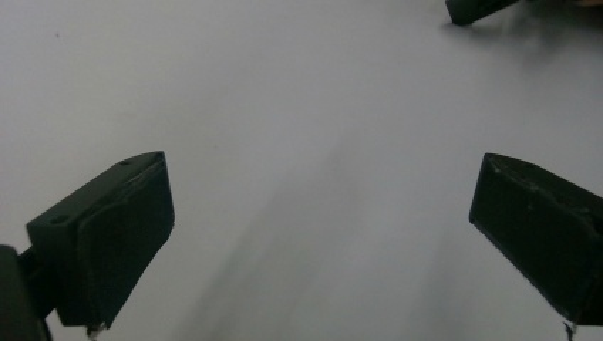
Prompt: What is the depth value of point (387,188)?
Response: Approximately 0.169 m.

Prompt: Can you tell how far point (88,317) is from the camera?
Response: Approximately 0.060 m.

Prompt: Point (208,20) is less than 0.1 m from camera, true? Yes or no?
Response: No.

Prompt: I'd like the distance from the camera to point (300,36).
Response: Approximately 0.212 m.

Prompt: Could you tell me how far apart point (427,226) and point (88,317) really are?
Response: Approximately 0.148 m.

